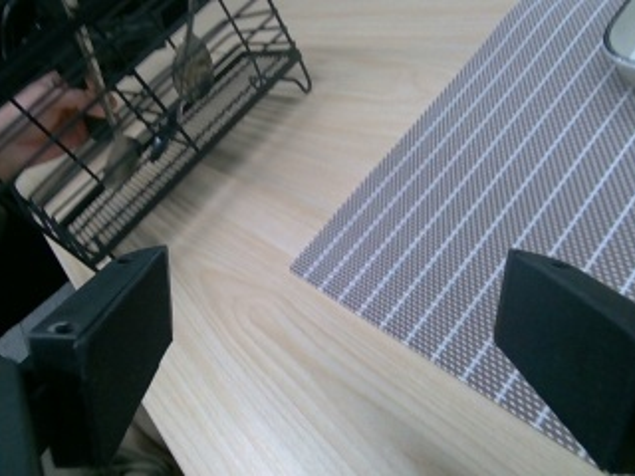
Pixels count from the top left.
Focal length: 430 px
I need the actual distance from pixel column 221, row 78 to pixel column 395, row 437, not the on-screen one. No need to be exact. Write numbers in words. thirty-two centimetres
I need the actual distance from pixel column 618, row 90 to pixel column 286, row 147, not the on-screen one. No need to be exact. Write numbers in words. eighteen centimetres
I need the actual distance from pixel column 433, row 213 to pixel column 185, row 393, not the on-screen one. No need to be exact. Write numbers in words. fifteen centimetres
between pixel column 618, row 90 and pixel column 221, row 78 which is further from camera pixel column 221, row 78
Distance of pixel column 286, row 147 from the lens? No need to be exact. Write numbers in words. twenty-nine centimetres
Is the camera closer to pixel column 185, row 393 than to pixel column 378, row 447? no
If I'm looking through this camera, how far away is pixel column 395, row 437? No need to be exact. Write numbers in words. fifteen centimetres
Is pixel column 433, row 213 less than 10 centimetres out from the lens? no
